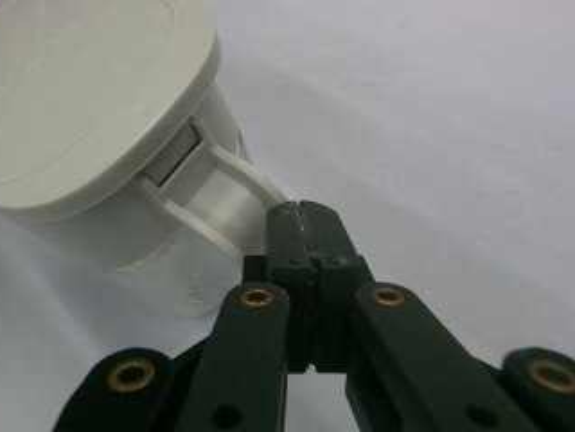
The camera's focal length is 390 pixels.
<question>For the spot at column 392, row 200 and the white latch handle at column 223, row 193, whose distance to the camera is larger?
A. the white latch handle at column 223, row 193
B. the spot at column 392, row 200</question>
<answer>B.</answer>
